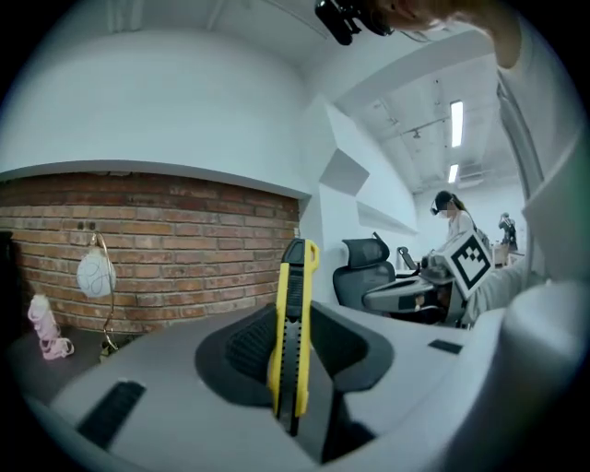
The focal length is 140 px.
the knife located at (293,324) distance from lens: 9.7 centimetres
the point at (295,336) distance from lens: 9.3 centimetres
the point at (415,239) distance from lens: 379.7 centimetres
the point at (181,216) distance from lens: 49.7 centimetres
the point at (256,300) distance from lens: 65.7 centimetres
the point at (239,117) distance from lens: 55.2 centimetres
